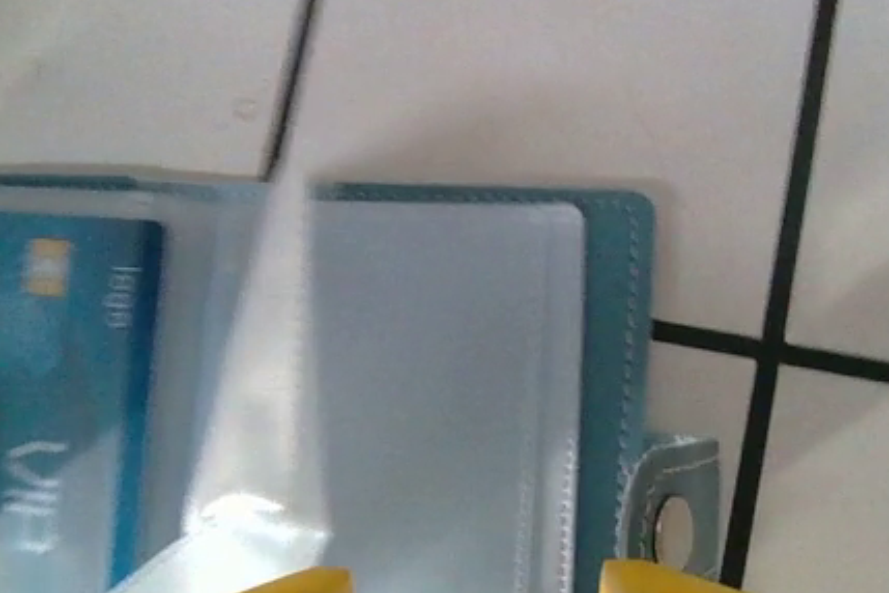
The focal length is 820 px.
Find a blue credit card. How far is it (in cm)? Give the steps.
Pixel: (38, 305)
Edges: (15, 579), (47, 215)
Size in the image = √((47 − 15)² + (579 − 215)²) = 365 px
True size ≈ 7.1 cm
Depth = focal length × true size ÷ size in the image = 820 × 7.1 ÷ 365 = 16.0 cm
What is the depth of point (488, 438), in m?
0.14
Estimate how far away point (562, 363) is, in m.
0.14
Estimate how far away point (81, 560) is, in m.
0.15
